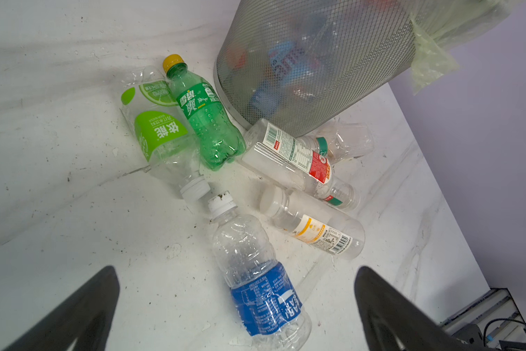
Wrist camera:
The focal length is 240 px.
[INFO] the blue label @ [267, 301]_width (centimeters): 6.1
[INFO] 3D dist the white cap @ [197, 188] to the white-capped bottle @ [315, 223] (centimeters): 16.0
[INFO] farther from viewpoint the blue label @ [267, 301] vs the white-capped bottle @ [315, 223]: white-capped bottle
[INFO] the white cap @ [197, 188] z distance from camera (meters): 0.267
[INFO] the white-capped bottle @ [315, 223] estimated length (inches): 6.0
